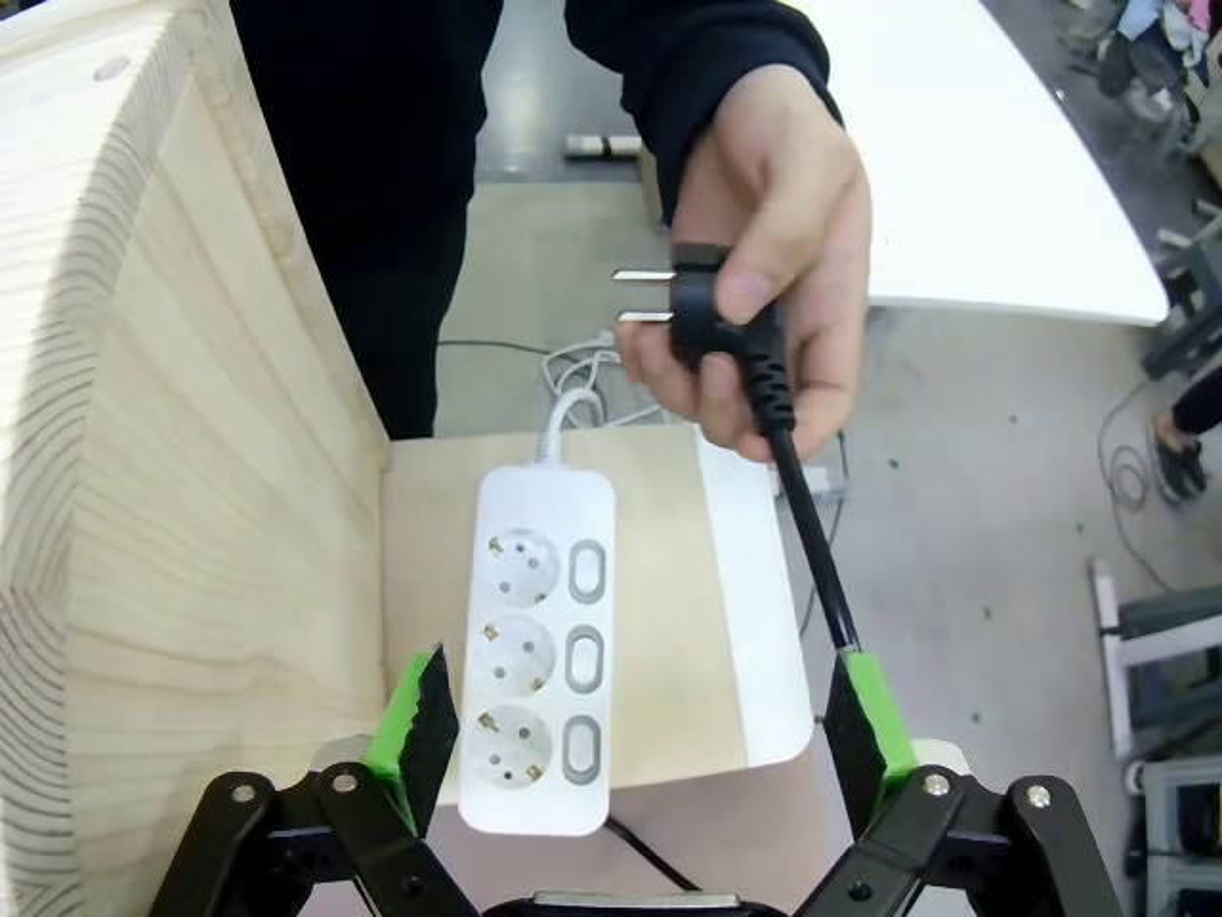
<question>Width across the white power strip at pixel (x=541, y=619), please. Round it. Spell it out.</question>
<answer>Seven centimetres.</answer>
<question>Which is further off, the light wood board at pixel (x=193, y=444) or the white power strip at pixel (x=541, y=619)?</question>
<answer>The white power strip.</answer>
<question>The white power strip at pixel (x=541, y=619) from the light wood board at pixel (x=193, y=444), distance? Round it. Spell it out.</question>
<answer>Twenty centimetres.</answer>
